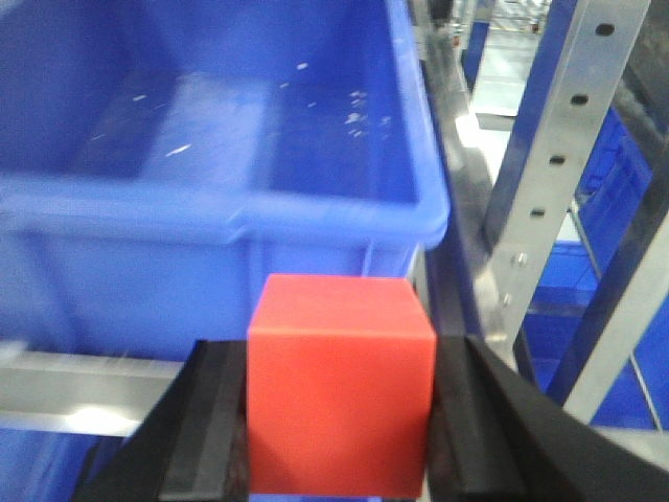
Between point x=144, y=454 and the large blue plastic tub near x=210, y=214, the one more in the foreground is point x=144, y=454.
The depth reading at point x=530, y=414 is 8.7 centimetres.
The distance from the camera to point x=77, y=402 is 36.2 centimetres.
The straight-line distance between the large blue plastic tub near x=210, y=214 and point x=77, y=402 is 19.2 centimetres.
